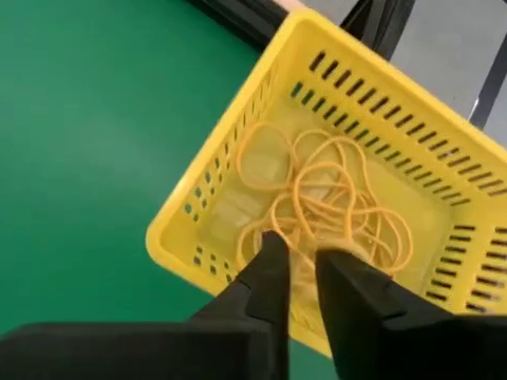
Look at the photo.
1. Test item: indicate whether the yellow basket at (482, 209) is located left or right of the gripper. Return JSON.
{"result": "right"}
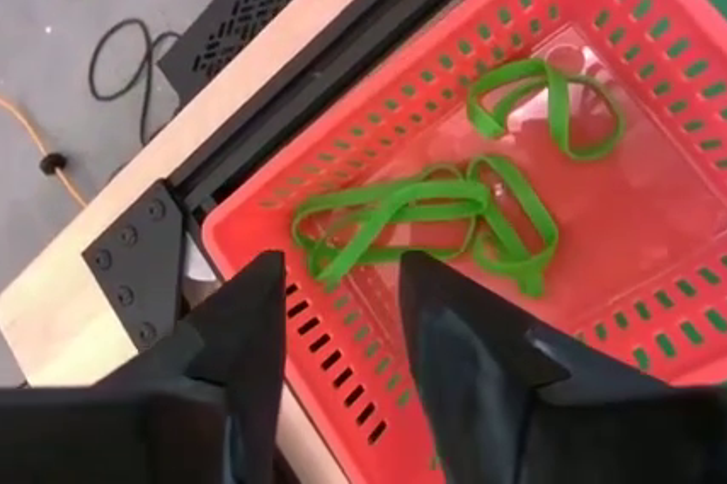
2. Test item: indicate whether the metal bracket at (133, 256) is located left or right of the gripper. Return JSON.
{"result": "left"}
